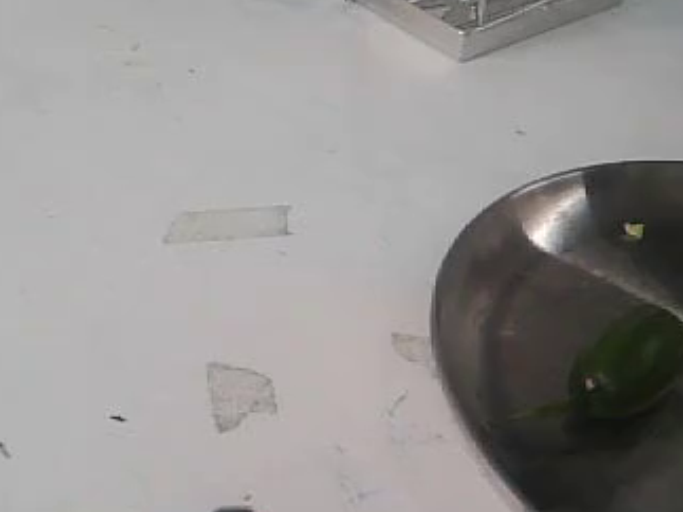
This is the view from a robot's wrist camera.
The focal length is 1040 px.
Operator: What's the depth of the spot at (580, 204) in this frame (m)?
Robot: Somewhere near 0.439 m.
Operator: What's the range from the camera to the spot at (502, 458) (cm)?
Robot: The spot at (502, 458) sits about 32.0 cm away.
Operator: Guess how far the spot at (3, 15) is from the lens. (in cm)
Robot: Close to 55.6 cm.
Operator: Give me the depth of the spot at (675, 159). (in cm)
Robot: It's 49.2 cm away.
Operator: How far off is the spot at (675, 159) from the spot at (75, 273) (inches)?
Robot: About 11.2 in apart.
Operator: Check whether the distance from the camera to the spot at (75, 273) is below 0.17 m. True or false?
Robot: False
